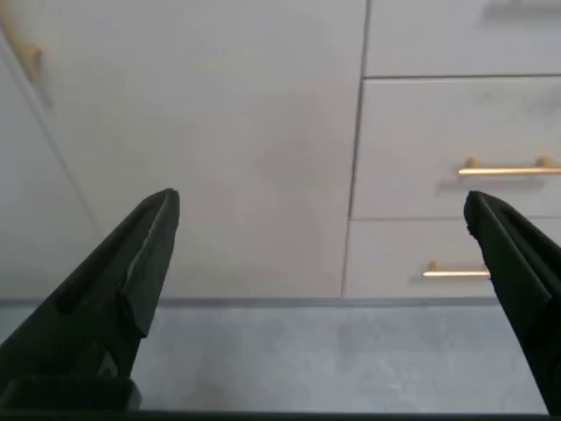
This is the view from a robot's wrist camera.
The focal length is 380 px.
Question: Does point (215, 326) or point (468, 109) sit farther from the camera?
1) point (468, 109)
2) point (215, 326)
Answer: 2

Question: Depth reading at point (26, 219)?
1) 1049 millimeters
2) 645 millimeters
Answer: 2

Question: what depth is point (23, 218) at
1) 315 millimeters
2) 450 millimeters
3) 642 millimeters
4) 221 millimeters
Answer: 3

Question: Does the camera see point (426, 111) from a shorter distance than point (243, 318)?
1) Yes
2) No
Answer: 1

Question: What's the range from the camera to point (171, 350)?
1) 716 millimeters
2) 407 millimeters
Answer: 1

